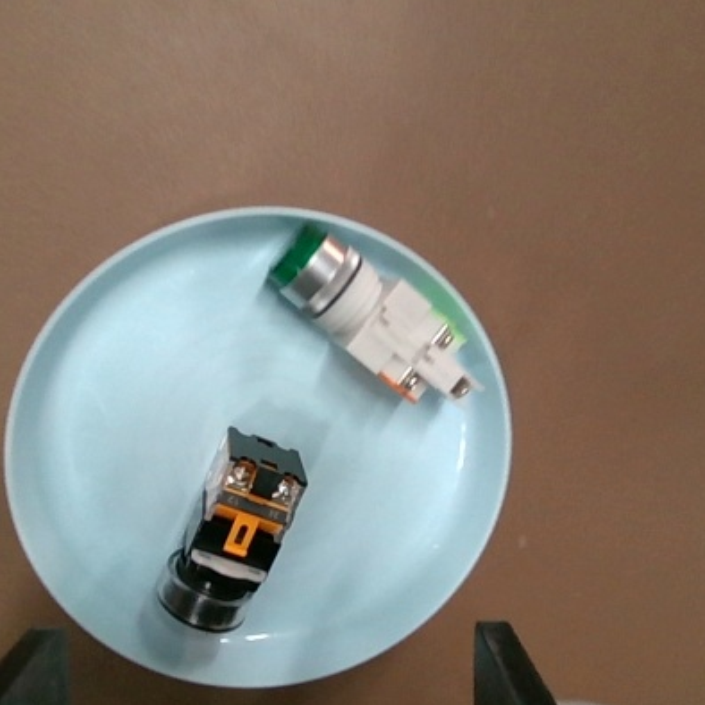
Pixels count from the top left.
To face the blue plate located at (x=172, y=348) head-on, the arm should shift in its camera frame up.
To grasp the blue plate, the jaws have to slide left.
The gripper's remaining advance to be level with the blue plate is 10cm.
